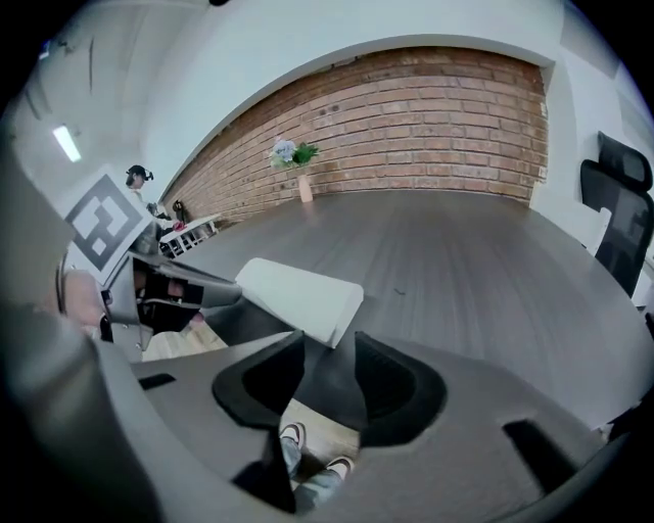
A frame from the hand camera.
[INFO] greater camera distance (pixel column 224, row 182, pixel column 299, row 241): Pixel column 224, row 182
[INFO] pixel column 222, row 183 compared to pixel column 286, row 190, nearer: Pixel column 286, row 190
[INFO] pixel column 459, row 349 camera depth: 3.5 inches
